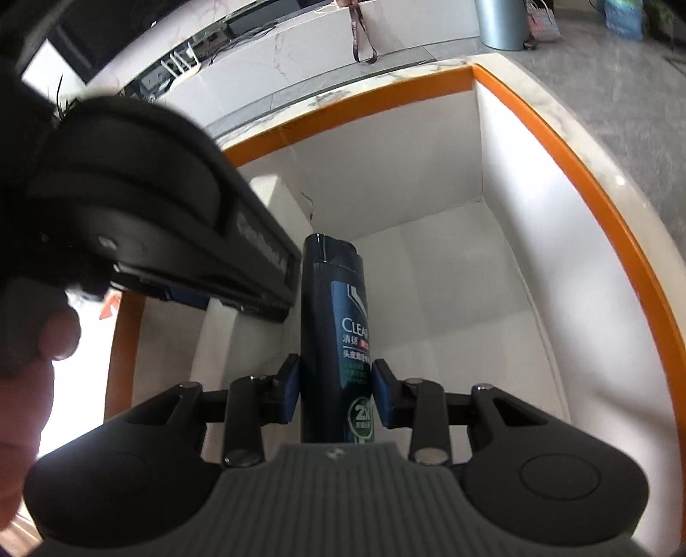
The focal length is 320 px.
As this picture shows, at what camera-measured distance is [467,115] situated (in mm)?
157

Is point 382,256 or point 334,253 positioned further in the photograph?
point 382,256

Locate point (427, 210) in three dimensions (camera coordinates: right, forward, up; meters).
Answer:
(0.065, 0.223, 0.057)

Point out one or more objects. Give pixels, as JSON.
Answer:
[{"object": "dark blue Clear shampoo bottle", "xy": [335, 334]}, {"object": "orange-rimmed box", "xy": [579, 154]}]

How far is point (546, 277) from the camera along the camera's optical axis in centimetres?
14.9

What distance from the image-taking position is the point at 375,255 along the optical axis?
0.23 metres

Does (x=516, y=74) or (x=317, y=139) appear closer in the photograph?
(x=317, y=139)

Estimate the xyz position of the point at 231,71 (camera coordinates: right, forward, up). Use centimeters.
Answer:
(-51.8, 124.5, 106.2)

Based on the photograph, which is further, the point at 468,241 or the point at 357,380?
the point at 468,241

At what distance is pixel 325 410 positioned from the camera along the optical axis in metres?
0.11

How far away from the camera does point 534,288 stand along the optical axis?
0.17 m

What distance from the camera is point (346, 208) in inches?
8.56

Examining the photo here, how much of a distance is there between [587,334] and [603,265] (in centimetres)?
4.1

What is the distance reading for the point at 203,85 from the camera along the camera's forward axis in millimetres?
1282

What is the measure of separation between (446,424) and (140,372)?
0.462 feet

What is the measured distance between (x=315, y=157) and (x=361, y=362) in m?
0.12

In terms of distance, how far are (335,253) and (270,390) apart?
7.4cm

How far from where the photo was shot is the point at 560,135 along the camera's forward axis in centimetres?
22.7
